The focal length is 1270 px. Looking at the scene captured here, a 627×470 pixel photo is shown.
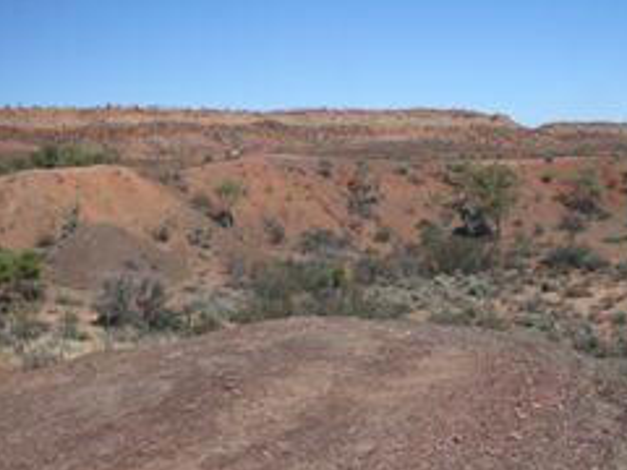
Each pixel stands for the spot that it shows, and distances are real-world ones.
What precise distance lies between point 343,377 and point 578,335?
1889cm

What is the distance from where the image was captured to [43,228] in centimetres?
4899

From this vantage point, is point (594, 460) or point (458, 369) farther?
point (458, 369)

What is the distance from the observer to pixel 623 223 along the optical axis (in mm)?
61253

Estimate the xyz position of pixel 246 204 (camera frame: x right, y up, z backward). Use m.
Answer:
(-3.10, 1.39, -58.94)

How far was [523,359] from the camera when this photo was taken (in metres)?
11.2

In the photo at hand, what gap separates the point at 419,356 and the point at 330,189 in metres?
53.8

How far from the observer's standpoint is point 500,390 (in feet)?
33.8

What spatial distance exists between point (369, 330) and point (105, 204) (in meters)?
40.5

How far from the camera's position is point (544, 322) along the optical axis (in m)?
31.5

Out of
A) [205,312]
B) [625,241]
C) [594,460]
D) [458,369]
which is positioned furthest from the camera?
[625,241]

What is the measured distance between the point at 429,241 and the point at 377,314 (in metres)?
24.1

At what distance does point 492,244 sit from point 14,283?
76.0ft

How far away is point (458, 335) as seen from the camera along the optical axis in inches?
481

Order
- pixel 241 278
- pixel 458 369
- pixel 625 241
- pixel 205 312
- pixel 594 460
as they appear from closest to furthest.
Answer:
pixel 594 460, pixel 458 369, pixel 205 312, pixel 241 278, pixel 625 241

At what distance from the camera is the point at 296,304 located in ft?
106

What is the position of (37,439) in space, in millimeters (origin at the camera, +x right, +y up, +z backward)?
(-2347, -1746, -10793)

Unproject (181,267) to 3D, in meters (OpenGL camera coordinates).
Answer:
(-4.95, -1.22, -47.57)

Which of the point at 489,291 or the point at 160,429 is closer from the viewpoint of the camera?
the point at 160,429

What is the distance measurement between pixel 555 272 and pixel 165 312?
54.8 ft

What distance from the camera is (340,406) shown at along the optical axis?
10.2 metres

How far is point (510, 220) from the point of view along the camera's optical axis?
62543 mm

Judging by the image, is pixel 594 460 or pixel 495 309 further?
pixel 495 309
